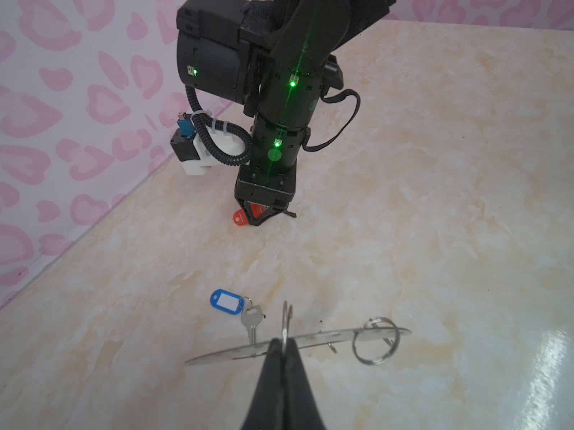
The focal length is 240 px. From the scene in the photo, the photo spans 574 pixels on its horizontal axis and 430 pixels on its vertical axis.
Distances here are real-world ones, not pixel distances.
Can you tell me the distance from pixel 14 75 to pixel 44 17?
8.4cm

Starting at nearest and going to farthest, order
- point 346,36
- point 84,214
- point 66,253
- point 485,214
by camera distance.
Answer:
1. point 346,36
2. point 485,214
3. point 66,253
4. point 84,214

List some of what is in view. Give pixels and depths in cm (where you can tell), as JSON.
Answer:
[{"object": "keyring", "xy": [356, 350]}, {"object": "blue-tagged key", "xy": [226, 302], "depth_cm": 30.2}, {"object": "small wire ring", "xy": [376, 340]}]

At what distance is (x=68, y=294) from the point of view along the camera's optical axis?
1.198ft

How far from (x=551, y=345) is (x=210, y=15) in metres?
0.390

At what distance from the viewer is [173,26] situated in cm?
43.6

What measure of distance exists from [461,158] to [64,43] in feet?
1.938

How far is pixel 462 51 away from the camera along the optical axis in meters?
0.477

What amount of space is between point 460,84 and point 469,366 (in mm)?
422

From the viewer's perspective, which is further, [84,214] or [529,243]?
[84,214]

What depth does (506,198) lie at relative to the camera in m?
0.304

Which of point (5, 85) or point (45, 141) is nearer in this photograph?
point (5, 85)

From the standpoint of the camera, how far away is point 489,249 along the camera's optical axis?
0.277 metres

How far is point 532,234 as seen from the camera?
0.276 metres

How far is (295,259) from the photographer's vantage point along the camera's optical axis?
317mm

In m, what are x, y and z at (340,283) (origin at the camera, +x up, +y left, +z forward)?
(-0.077, -0.063, 0.289)

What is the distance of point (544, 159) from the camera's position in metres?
0.321

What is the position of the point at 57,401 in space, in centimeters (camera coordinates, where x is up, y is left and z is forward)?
(-21.2, 27.8, 28.3)
